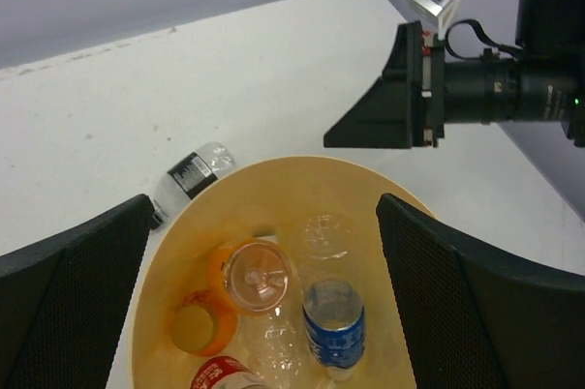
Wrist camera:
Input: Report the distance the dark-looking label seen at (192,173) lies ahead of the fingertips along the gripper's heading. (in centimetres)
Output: 21 cm
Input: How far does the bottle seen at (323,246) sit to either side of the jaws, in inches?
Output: Right 2 in
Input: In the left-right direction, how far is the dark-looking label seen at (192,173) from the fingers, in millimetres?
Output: Left 99 mm
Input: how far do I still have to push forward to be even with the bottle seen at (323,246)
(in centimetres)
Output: 9 cm
